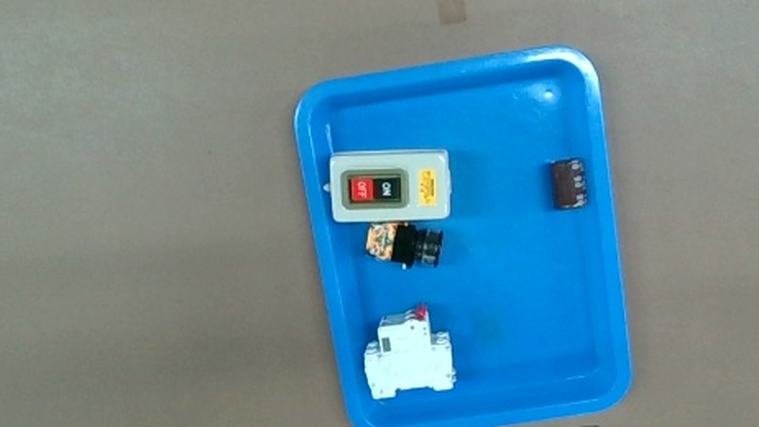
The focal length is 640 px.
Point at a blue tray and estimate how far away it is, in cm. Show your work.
Pixel: (526, 286)
Endpoints: (440, 64), (493, 426)
Span in the image = √((493 - 440)² + (426 - 64)²) = 366 px
True span ≈ 33.4 cm
Depth = focal length × true span / span in the image = 640 × 33.4 / 366 = 58.4 cm
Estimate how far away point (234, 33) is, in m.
0.565
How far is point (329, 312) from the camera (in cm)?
57.4
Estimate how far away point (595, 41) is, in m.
0.566
